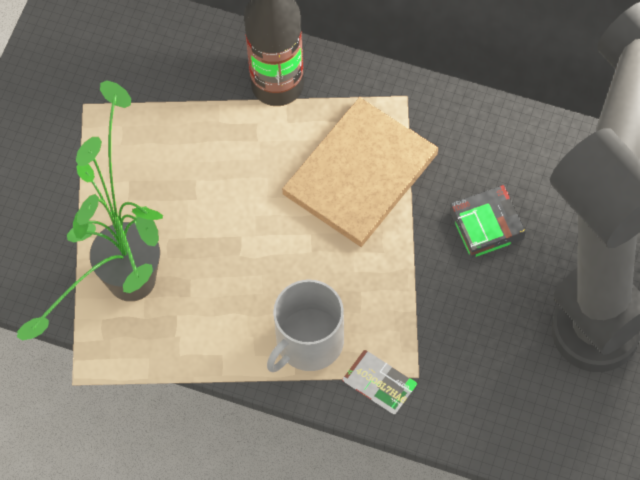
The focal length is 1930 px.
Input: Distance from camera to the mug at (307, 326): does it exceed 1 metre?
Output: yes
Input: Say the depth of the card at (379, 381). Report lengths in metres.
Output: about 2.58 metres
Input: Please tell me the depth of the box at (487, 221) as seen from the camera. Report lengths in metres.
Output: about 2.64 metres
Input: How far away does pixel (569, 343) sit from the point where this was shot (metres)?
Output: about 2.56 metres
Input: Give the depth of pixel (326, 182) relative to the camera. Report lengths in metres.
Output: about 2.68 metres
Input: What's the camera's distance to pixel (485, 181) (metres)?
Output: about 2.70 metres
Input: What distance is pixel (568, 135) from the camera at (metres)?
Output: about 2.73 metres
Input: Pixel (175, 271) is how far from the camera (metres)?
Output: about 2.65 metres
